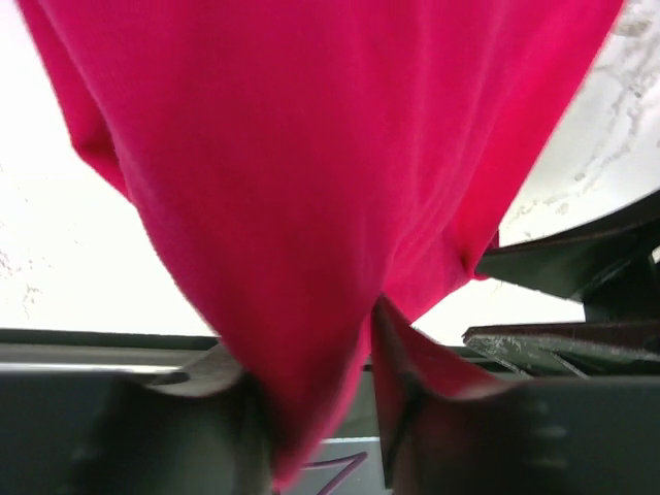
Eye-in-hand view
- the red cloth at (317, 157) left-right offset: 0.003 m to the left
